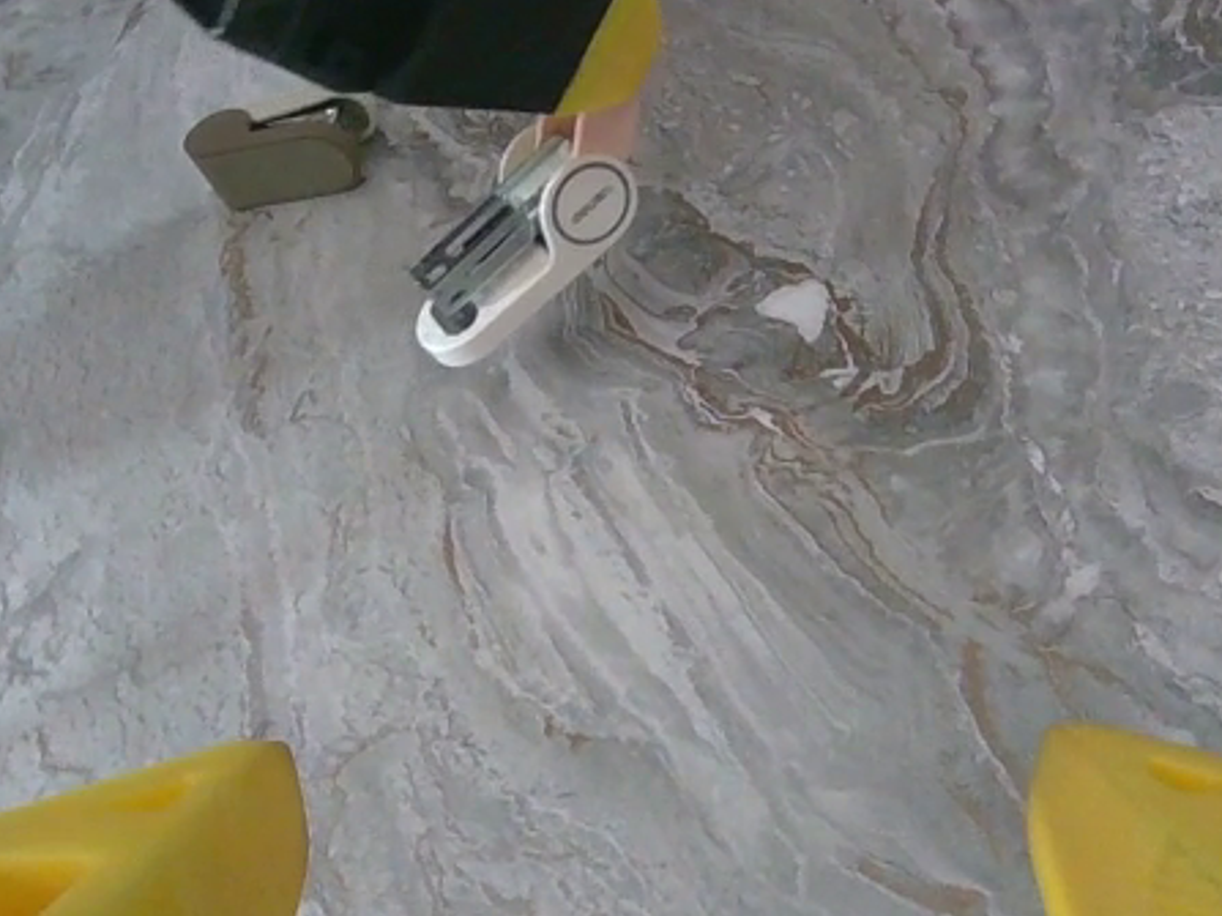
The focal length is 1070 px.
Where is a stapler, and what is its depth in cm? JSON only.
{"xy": [520, 258], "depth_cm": 25.9}
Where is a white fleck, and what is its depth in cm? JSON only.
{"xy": [794, 304], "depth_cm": 29.3}
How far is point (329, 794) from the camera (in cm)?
24.2
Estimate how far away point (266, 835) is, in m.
0.09
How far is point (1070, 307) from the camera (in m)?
0.27
